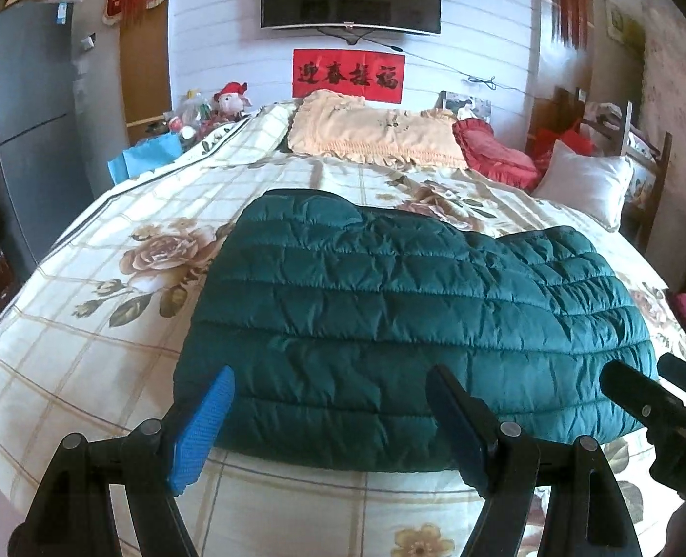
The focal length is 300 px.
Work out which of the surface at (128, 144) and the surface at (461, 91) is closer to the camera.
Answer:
the surface at (461, 91)
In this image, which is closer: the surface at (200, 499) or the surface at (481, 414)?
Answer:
the surface at (481, 414)
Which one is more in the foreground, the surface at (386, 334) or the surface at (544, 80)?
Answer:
the surface at (386, 334)
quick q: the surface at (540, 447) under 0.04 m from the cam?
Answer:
no
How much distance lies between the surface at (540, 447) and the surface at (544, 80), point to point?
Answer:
around 1.625 m
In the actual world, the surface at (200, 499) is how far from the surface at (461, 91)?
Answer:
around 1.522 m
